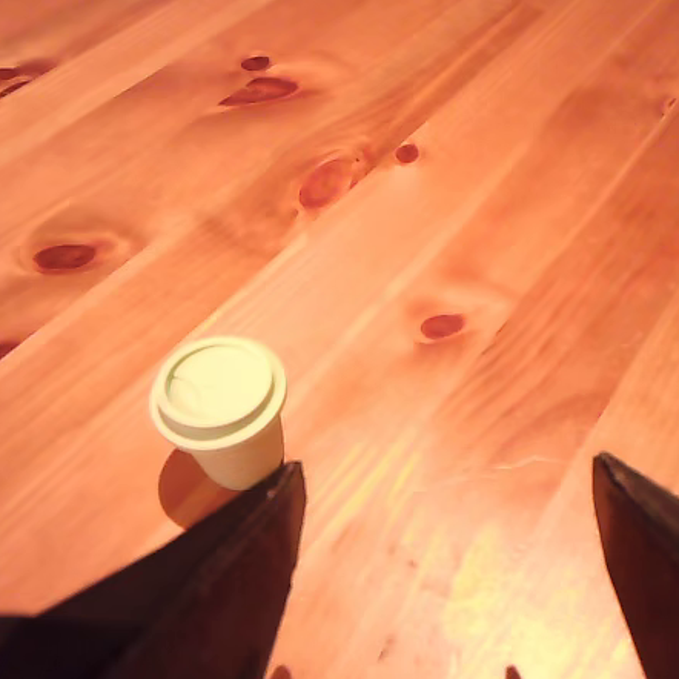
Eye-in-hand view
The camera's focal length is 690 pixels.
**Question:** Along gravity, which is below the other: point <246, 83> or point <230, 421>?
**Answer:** point <246, 83>

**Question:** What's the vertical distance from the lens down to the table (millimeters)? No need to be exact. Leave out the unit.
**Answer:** 198

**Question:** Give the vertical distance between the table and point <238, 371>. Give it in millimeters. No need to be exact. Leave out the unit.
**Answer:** 41

